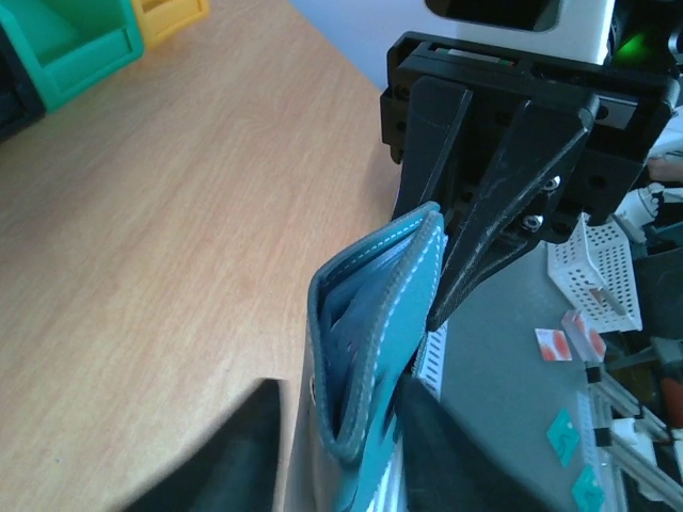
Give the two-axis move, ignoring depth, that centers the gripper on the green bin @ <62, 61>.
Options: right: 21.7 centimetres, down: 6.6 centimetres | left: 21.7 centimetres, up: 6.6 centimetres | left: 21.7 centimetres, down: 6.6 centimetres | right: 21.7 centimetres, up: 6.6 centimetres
left: 21.7 centimetres, up: 6.6 centimetres
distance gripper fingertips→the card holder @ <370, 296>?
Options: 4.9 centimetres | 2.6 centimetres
2.6 centimetres
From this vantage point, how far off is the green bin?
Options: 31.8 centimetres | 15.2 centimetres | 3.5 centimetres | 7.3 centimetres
31.8 centimetres
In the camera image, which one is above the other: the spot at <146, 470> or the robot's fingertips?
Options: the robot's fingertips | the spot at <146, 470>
the robot's fingertips
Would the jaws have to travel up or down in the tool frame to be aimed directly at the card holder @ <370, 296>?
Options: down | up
up
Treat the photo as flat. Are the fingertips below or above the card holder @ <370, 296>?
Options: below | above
below
